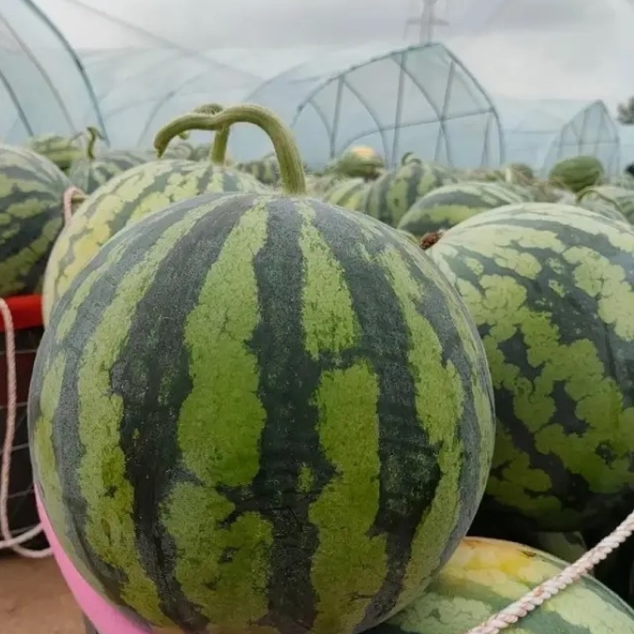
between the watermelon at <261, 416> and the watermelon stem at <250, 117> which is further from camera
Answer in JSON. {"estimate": "watermelon stem"}
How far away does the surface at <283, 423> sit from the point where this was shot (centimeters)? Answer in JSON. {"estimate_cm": 58.1}
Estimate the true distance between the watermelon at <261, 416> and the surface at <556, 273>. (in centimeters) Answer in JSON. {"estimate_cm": 31.4}
